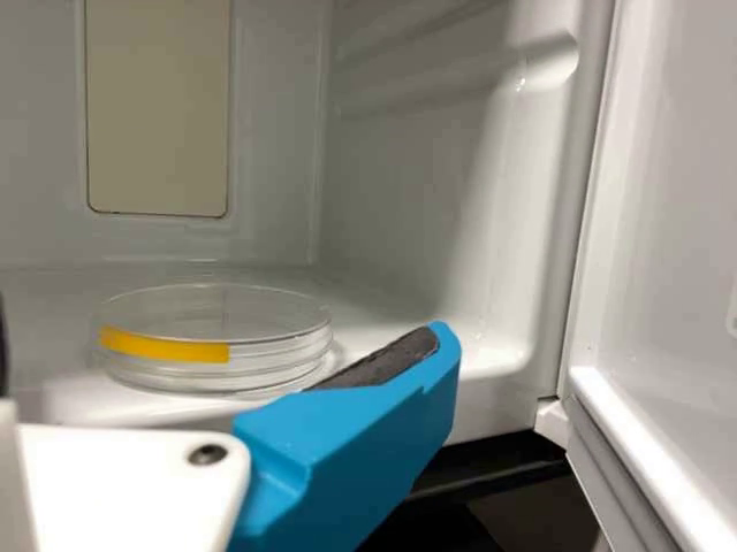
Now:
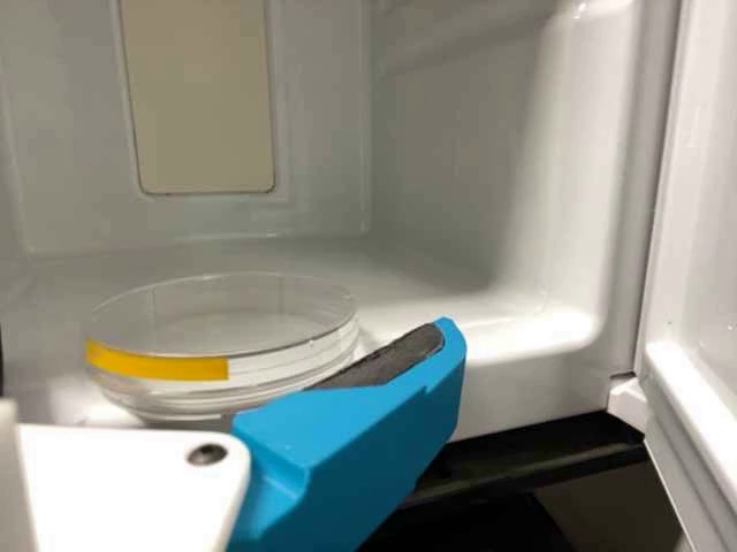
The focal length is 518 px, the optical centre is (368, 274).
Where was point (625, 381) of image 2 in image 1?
[550, 403]
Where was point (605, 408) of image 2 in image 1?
[532, 427]
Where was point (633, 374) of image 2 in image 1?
[556, 397]
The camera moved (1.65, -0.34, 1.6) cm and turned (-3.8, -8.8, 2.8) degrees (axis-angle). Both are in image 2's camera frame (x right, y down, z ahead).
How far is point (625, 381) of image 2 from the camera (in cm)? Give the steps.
Same point in image 1: (550, 403)
Lens distortion: small
With the camera's turn undone = (550, 403) rotated by (3.8, 8.8, -2.8) degrees = (648, 363)
Shift in x = 648 − 625 = 23 px
Pixels from centre = 648 − 368 = 280 px
Depth = (focal length × move right − pixels from centre × move ahead) / shift = (518 × 1.65 − 280 × 1.6) / 23 = (854.7 − 448) / 23 = 406.7 / 23 = 17.7 cm
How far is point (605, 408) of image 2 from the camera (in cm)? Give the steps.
Same point in image 1: (532, 427)
Lens distortion: small
With the camera's turn undone = (532, 427) rotated by (3.8, 8.8, -2.8) degrees = (628, 388)
Shift in x = 628 − 605 = 23 px
Pixels from centre = 628 − 368 = 260 px
Depth = (focal length × move right − pixels from centre × move ahead) / shift = (518 × 1.65 − 260 × 1.6) / 23 = (854.7 − 416) / 23 = 438.7 / 23 = 19.1 cm
